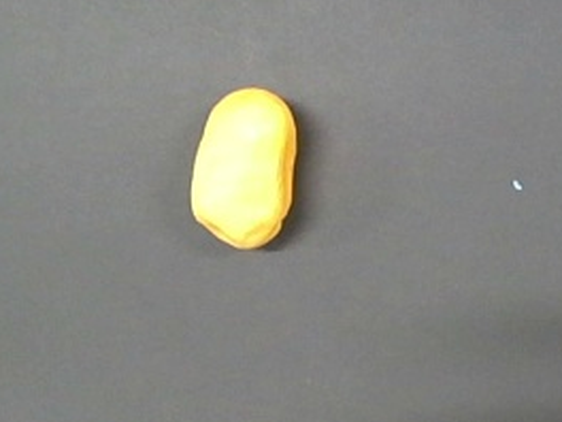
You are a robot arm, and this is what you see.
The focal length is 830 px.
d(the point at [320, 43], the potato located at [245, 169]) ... 10 cm
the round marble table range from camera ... Not in the image
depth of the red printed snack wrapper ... Not in view
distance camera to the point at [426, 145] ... 51 cm
